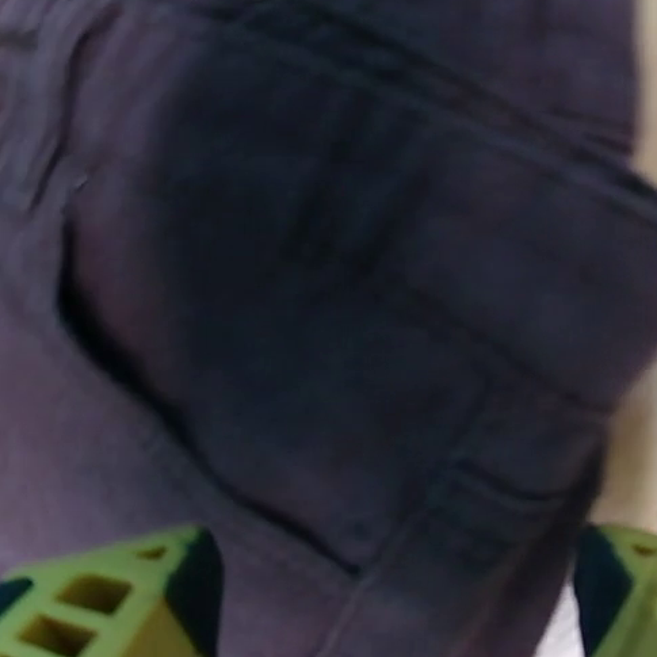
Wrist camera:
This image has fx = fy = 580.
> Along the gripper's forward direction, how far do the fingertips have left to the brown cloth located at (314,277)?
4 centimeters
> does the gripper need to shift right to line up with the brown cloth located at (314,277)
No
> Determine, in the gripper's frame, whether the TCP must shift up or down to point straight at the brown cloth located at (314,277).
Up
